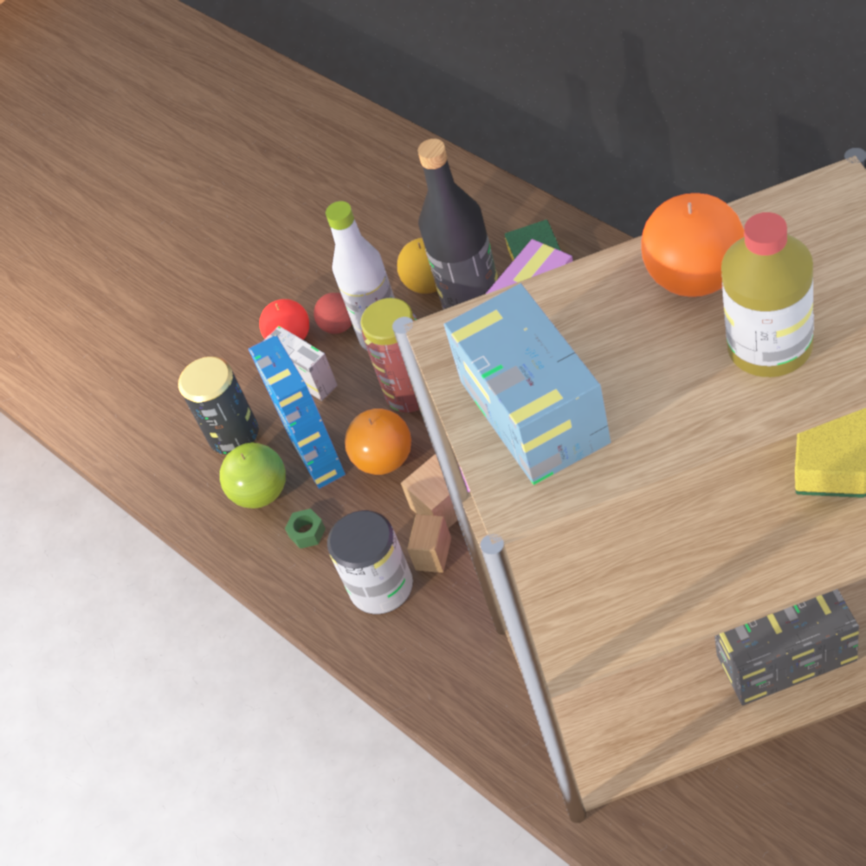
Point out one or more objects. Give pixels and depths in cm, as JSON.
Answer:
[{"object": "box", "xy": [788, 647], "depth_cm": 158.8}, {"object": "can", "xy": [218, 404], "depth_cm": 188.5}]

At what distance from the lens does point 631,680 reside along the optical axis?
168.5 cm

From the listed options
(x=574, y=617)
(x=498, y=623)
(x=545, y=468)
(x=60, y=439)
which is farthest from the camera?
(x=60, y=439)

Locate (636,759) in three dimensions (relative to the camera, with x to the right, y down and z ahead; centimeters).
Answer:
(20.9, 33.4, 163.4)

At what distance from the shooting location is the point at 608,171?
2.271m

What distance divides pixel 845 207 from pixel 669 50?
0.721 metres

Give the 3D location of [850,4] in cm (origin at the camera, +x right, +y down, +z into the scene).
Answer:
(44.3, -45.4, 169.5)

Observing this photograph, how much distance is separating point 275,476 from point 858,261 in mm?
818

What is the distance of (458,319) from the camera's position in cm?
122.4

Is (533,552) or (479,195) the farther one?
(479,195)

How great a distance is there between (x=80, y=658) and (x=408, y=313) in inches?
42.09

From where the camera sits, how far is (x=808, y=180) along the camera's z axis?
4.385ft

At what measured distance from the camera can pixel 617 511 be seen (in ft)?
4.913

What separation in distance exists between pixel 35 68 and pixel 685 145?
1042 mm

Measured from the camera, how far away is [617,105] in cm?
213.8

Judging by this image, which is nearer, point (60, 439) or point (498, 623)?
point (498, 623)

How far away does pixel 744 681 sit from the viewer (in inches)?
63.01

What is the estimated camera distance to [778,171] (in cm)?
199.1
